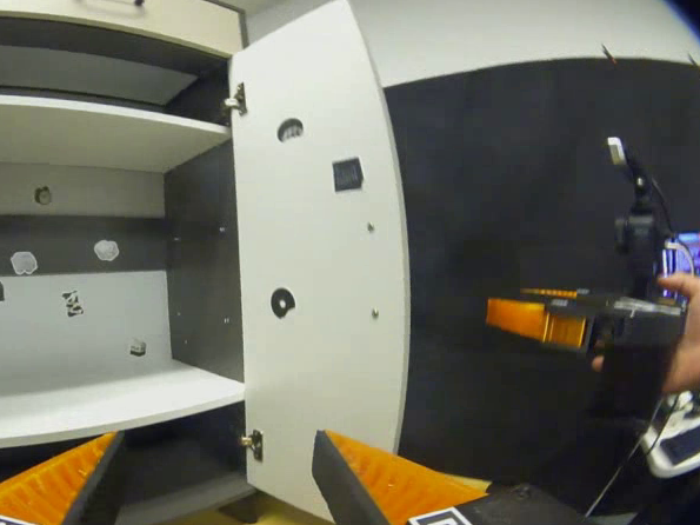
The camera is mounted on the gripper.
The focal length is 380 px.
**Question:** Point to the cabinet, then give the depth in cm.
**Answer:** (53, 198), 48 centimeters

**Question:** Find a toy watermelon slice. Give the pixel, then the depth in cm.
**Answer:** Not in this picture.

